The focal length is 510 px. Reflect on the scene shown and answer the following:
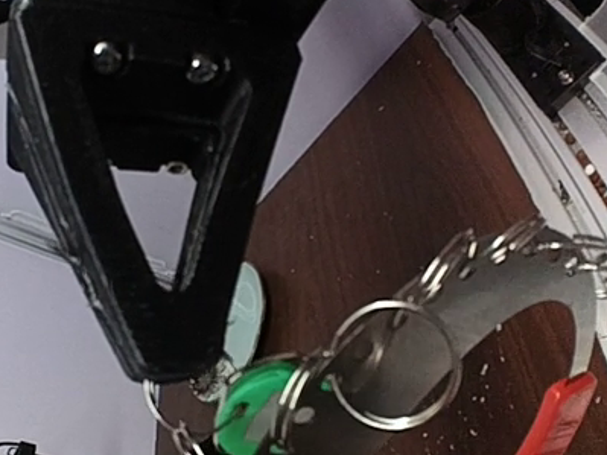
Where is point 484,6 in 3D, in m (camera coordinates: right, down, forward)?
(0.152, -0.181, 0.381)

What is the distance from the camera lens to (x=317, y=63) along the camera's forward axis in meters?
0.637

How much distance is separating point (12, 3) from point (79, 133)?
0.115 ft

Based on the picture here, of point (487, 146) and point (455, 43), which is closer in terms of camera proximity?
point (487, 146)

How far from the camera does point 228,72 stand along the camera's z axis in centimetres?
10.7

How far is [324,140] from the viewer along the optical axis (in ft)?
2.229

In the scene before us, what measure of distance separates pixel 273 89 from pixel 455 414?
32.1 cm

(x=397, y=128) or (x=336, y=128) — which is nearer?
(x=397, y=128)

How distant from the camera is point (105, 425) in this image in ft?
2.453

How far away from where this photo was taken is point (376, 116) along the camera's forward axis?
59.6cm

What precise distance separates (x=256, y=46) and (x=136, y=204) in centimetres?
74.8

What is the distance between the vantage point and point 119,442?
744 mm

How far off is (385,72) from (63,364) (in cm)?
67.1

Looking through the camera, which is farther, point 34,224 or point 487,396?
point 34,224

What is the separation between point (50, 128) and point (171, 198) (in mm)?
746

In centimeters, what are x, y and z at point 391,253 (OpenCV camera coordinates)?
(8.5, 2.5, 48.9)

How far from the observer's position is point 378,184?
1.790 feet

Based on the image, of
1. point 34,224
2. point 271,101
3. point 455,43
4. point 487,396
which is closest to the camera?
point 271,101

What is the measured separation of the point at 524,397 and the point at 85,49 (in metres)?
0.331

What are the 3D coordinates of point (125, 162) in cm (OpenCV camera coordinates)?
(-4.4, -1.6, 12.0)

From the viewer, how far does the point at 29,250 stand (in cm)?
85.0

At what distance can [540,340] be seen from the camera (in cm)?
32.2

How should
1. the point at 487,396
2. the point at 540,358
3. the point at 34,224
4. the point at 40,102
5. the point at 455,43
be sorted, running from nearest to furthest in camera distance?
1. the point at 40,102
2. the point at 540,358
3. the point at 487,396
4. the point at 455,43
5. the point at 34,224
